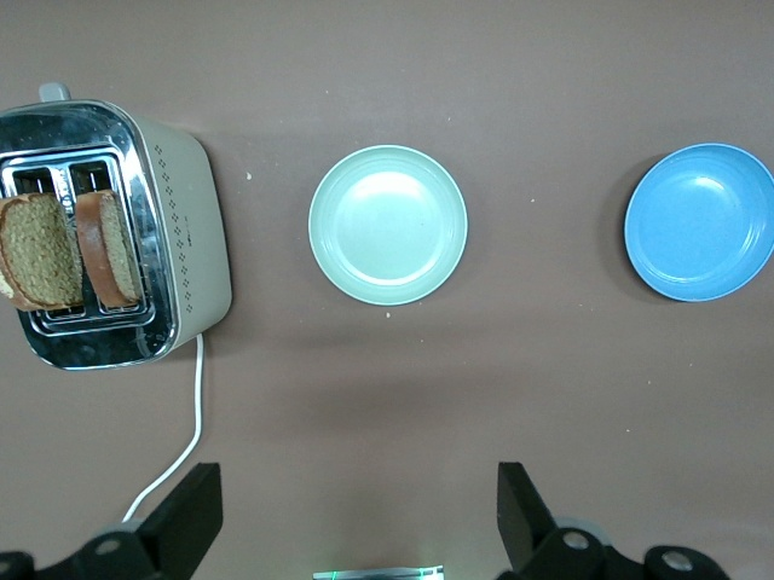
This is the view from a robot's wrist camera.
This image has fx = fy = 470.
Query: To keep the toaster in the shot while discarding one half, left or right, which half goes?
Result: right
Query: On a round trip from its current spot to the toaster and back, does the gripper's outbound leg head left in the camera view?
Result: yes
